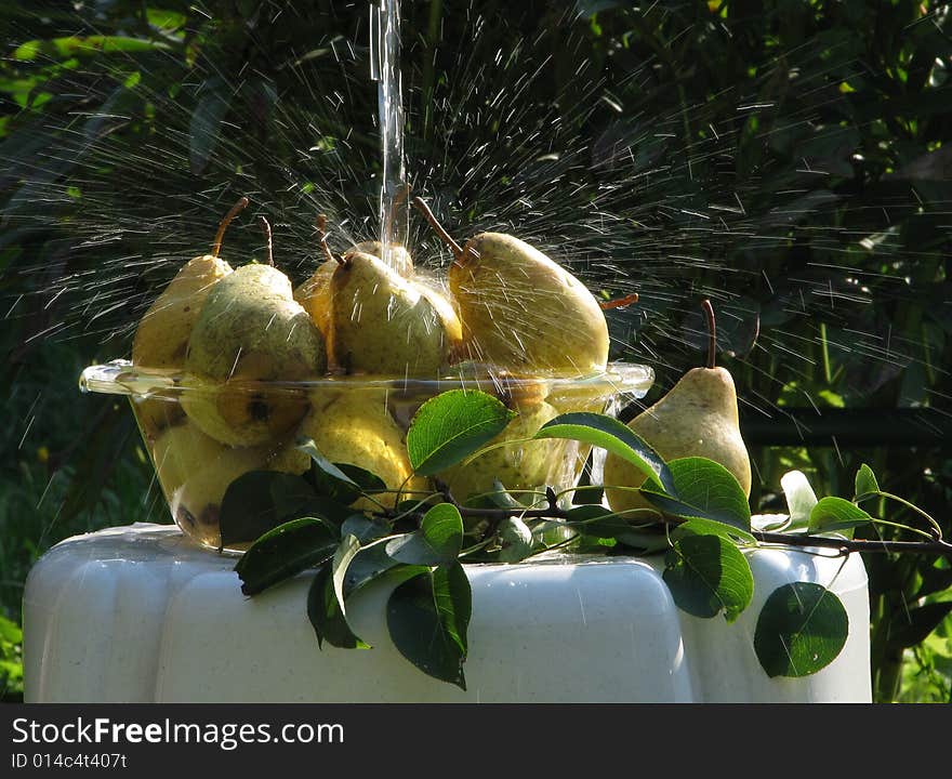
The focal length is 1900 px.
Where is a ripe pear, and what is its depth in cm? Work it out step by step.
Position in the image: (685, 431)
Edge pixels: (609, 502), (732, 385)
Span in pixels = sqrt((732 - 609)^2 + (502 - 385)^2) = 170 px
Actual span ≈ 7.6 cm
Depth = focal length * actual span / span in pixels = 1900 * 7.6 / 170 = 84.9 cm
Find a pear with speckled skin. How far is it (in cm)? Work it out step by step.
Position in the image: (251, 357)
Edge pixels: (236, 444), (266, 266)
Span in pixels = sqrt((266 - 236)^2 + (444 - 266)^2) = 181 px
Actual span ≈ 7.6 cm
Depth = focal length * actual span / span in pixels = 1900 * 7.6 / 181 = 79.8 cm
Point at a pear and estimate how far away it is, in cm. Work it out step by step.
Position in the image: (175, 327)
Edge pixels: (141, 431), (242, 197)
Span in pixels = sqrt((242 - 141)^2 + (431 - 197)^2) = 255 px
Actual span ≈ 11.6 cm
Depth = focal length * actual span / span in pixels = 1900 * 11.6 / 255 = 86.4 cm
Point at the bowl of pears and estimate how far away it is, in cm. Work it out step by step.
Position in the image: (361, 371)
Edge pixels: (84, 388), (643, 367)
Span in pixels = sqrt((643 - 84)^2 + (388 - 367)^2) = 559 px
Actual span ≈ 24.2 cm
Depth = focal length * actual span / span in pixels = 1900 * 24.2 / 559 = 82.3 cm
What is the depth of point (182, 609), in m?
0.770
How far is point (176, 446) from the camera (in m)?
0.843
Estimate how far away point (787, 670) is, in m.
0.777
